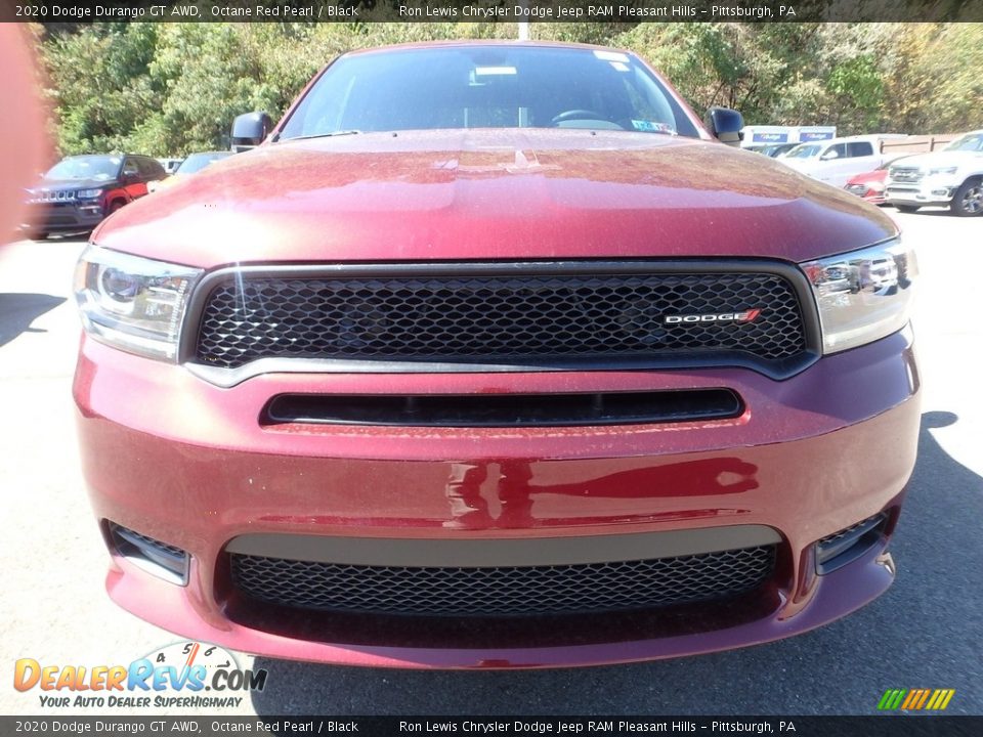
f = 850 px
camera to the black front grille near 499,319 distance pls
Roughly 172 centimetres.

Say the depth of the front bumper near 572,496.
About 166 centimetres.

is the camera less than 80 centimetres away from the red hood
No.

Looking at this photo, what's the depth of pixel 504,633?
I'd say 182 centimetres.

Could you estimate how far pixel 848,319 is from the camera?
I'd say 183 centimetres.

400 centimetres — is pixel 735,571 closer than that to the camera?
Yes.

Depth reading at pixel 354,219?
Looks like 172 centimetres.

